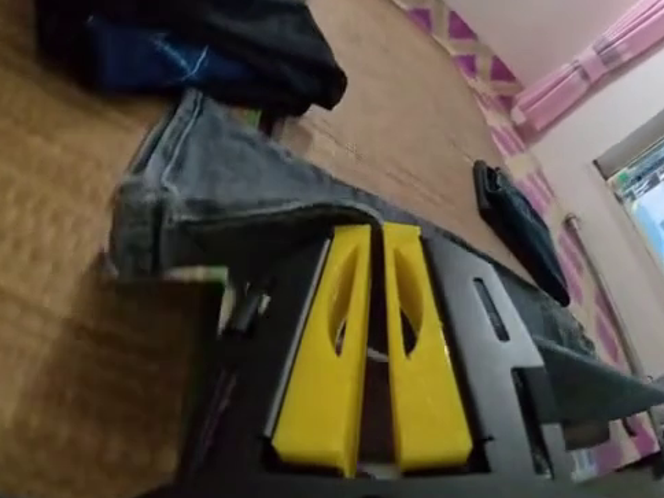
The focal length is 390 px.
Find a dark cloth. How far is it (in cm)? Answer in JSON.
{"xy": [517, 224], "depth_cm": 83.0}
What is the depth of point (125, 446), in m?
0.174
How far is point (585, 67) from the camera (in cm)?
188.5
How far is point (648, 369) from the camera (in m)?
1.211
